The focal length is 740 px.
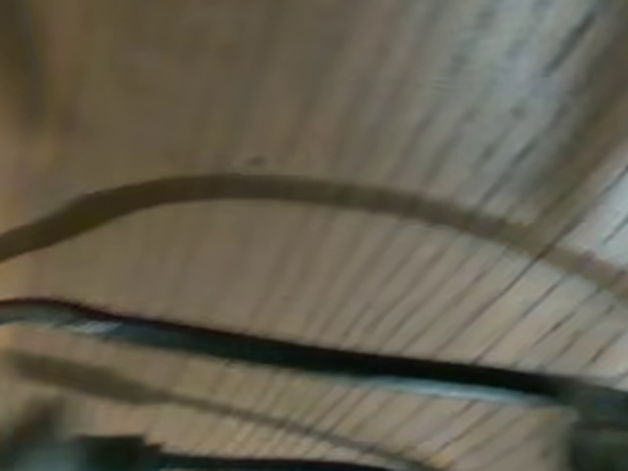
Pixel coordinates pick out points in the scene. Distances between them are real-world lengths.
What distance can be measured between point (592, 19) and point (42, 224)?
0.313 feet

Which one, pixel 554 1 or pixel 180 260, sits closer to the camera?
pixel 554 1

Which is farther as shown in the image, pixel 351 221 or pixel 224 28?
pixel 351 221

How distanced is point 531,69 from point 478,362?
0.06 m

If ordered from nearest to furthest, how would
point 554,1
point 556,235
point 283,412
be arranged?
point 554,1 < point 556,235 < point 283,412

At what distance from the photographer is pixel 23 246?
13.5cm

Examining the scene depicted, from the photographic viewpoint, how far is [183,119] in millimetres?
103

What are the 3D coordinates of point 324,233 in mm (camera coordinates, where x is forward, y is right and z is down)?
(114, 1, -1)

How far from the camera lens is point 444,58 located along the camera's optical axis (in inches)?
3.42

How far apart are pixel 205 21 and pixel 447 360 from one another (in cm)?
7.4

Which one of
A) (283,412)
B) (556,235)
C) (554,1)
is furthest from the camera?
(283,412)

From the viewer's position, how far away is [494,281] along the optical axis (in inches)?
4.48

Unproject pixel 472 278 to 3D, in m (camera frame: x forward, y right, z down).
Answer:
(0.115, 0.024, 0.006)

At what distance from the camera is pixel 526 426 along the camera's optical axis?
14.2 centimetres

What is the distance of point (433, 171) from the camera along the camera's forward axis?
100mm

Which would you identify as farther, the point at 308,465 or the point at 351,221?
the point at 308,465

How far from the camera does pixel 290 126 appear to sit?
10.0cm

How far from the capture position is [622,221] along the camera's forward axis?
0.326 ft

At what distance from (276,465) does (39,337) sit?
0.202ft

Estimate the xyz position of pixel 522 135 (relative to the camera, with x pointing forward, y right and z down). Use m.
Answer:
(0.093, 0.026, -0.013)

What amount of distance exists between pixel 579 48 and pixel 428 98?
0.02m

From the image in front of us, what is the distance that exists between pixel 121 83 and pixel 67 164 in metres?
0.02

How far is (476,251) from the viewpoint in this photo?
0.361 feet
